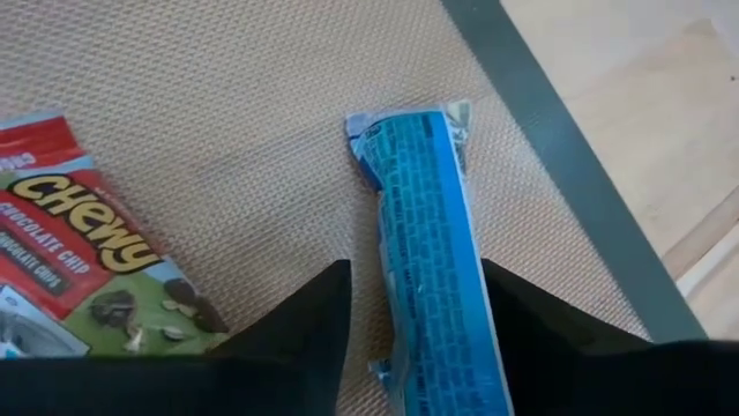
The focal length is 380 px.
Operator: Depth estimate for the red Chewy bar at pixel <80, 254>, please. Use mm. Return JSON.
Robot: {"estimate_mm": 77}
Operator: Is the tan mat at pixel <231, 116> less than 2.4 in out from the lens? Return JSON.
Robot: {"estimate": false}
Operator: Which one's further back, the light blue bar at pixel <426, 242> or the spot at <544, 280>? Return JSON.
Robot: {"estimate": "spot at <544, 280>"}
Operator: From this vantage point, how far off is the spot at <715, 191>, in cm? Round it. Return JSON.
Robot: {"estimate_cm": 17}
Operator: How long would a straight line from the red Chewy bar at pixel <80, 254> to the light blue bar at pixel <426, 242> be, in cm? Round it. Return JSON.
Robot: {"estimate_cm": 8}
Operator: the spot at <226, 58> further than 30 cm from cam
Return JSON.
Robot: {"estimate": false}
